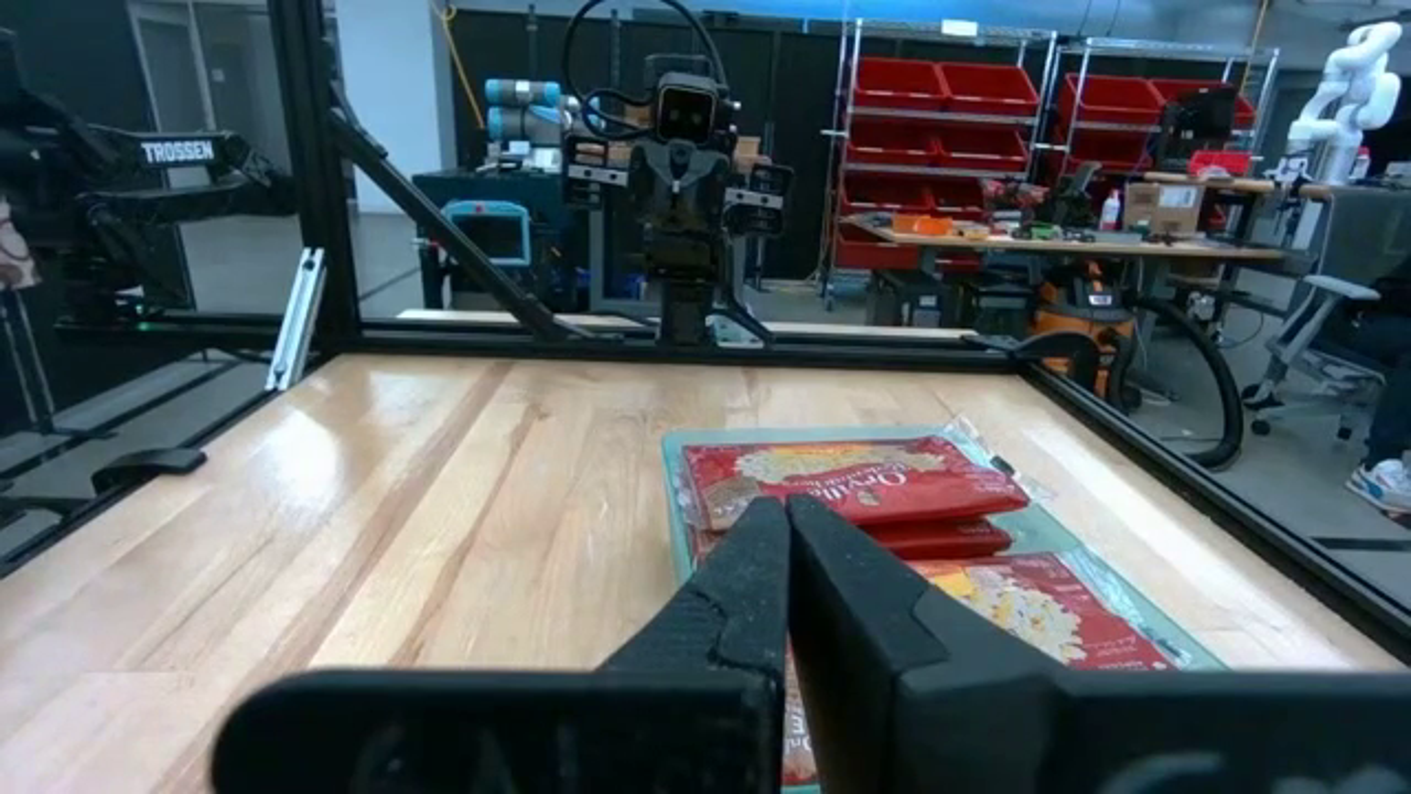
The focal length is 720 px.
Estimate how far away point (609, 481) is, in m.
0.505
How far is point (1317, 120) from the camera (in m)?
2.980
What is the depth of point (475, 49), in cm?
446.6
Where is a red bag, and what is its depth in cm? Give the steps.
Location: (889, 481)
Edge pixels: (694, 489), (1009, 477)
Size in the image = sqrt((1009 - 694)^2 + (489 - 477)^2) = 315 px
Physical size: about 16.0 cm
Depth = focal length * physical size / size in the image = 720 * 16.0 / 315 = 36.6 cm
